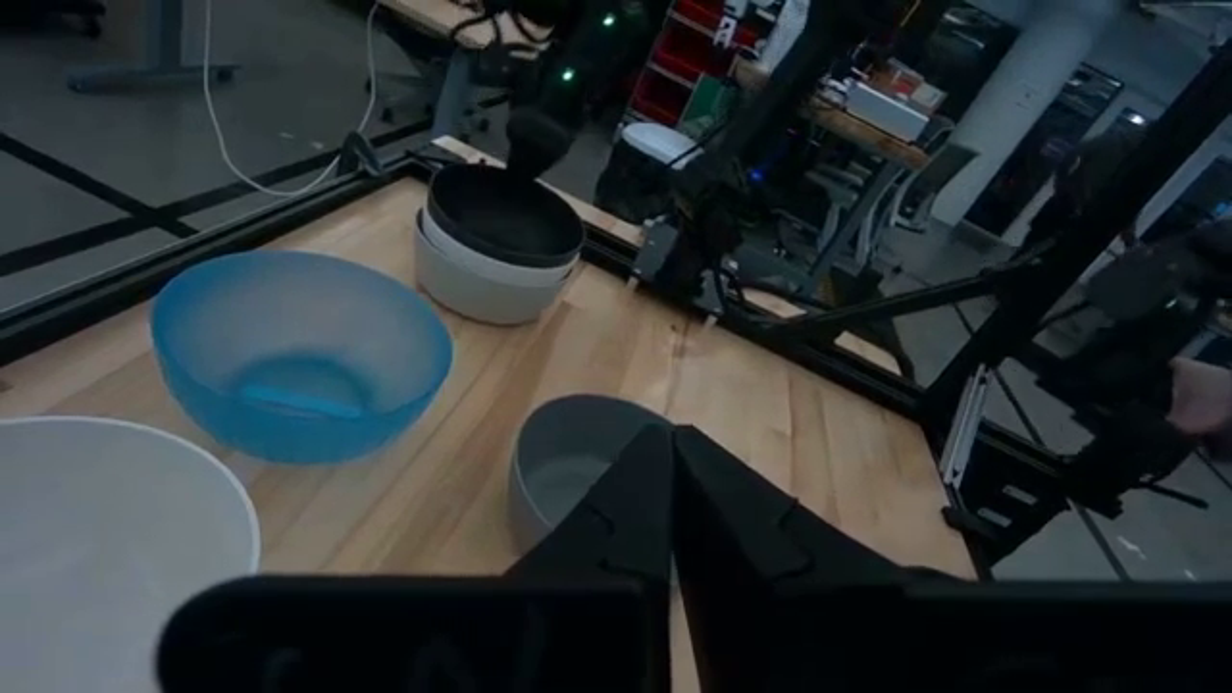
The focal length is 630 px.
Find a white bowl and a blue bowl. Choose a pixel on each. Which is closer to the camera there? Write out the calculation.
White bowl: pixel (482, 280), depth ≈ 55.7 cm
Blue bowl: pixel (299, 353), depth ≈ 45.4 cm
Compare the depths: 45.4 < 55.7
Closer to the camera: blue bowl
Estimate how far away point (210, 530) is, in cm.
27.5
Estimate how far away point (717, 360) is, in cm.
70.9
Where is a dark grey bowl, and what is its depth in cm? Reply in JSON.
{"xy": [578, 462], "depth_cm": 46.7}
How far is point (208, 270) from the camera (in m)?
0.393
